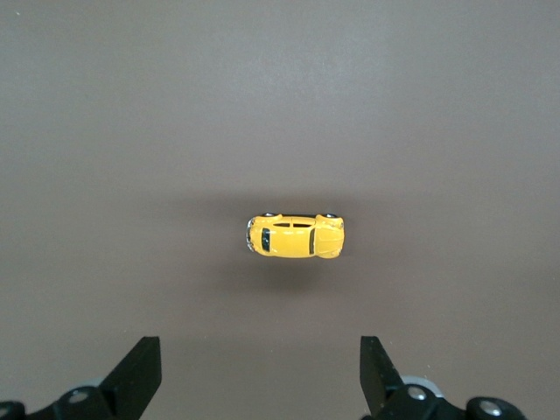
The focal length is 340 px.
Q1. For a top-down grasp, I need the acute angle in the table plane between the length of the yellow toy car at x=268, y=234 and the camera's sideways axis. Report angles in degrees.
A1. 1°

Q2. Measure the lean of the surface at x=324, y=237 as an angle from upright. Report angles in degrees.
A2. 81°

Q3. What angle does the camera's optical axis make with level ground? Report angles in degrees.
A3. 77°

